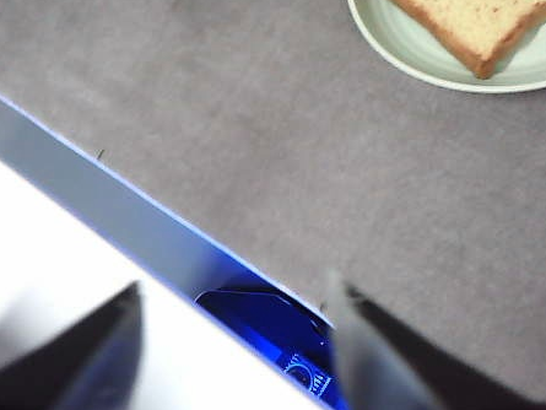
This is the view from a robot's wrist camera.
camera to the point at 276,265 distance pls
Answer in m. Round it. The depth is 0.36 m.
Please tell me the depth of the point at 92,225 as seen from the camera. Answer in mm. The depth is 430 mm.
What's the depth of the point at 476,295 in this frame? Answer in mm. 322 mm or so.
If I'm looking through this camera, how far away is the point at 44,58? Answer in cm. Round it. Estimated at 48 cm.
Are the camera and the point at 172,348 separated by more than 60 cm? no
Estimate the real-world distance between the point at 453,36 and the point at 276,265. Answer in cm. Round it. Somewhere around 18 cm.
